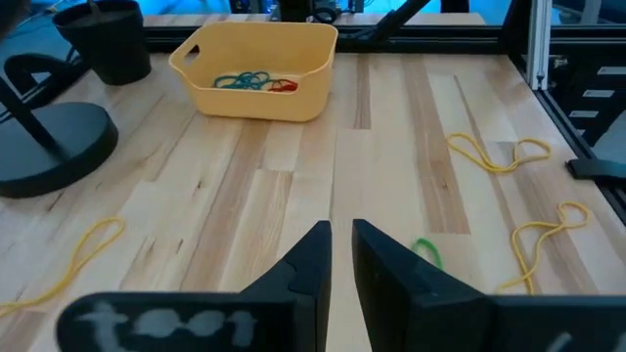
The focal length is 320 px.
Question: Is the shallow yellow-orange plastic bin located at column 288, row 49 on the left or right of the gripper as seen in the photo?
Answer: left

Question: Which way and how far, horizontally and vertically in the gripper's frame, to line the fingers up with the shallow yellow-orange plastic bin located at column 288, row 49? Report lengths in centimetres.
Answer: 5.3 left and 7.7 up

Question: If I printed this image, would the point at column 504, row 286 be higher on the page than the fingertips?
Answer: no

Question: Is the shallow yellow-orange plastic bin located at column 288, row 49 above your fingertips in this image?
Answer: yes

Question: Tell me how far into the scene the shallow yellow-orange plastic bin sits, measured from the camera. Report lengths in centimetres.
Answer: 47.7

